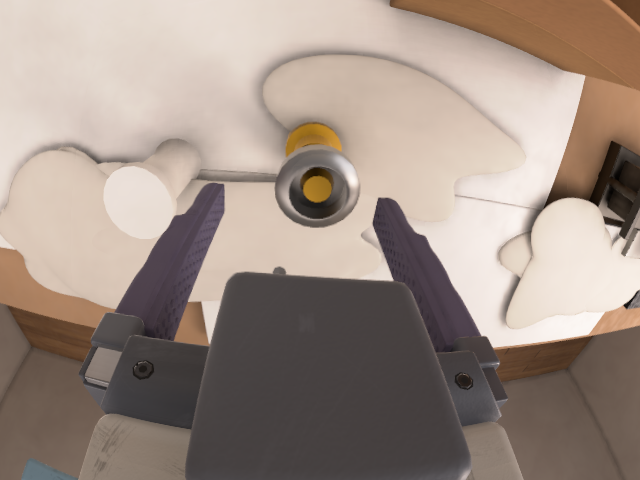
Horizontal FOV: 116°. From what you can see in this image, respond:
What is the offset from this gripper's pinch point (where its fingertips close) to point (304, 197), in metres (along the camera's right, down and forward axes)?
(0.001, -0.006, 0.021)

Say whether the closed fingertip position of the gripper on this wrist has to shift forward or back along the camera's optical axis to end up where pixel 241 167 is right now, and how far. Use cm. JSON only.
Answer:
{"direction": "forward", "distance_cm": 9.9}

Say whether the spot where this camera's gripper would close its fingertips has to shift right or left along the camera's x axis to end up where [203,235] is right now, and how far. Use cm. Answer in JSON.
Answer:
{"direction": "left", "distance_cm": 3.7}

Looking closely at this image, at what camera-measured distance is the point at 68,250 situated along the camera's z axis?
28.5 centimetres

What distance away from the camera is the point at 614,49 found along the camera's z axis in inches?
3.79

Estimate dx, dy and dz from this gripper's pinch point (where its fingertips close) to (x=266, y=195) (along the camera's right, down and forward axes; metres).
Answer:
(-0.036, -0.019, 0.102)

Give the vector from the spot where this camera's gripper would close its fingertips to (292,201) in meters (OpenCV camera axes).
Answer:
(-0.005, -0.003, 0.012)

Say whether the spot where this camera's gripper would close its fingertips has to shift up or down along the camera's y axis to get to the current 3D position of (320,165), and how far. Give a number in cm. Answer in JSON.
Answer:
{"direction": "up", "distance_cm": 2.0}

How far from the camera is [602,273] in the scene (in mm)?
355

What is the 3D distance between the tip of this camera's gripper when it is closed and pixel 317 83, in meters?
0.112

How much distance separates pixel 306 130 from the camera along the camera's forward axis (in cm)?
22.8

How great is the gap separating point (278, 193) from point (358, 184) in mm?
45

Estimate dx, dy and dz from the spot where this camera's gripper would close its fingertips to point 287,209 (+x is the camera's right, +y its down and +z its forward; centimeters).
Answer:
(-0.8, 0.2, 1.0)

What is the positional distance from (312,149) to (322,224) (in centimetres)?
4.5

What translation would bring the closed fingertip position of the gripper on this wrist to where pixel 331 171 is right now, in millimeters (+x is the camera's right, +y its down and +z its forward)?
(17, -20, 12)

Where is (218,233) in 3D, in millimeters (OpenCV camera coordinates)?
(-94, -6, 285)

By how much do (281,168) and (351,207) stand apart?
0.149 ft

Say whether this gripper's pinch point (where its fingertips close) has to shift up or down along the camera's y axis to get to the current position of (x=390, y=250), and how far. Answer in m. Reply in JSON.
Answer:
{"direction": "down", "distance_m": 0.024}

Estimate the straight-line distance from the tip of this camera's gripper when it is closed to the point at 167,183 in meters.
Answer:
0.094

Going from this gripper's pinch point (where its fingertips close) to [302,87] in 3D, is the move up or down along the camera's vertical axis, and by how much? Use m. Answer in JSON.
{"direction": "up", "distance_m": 0.096}
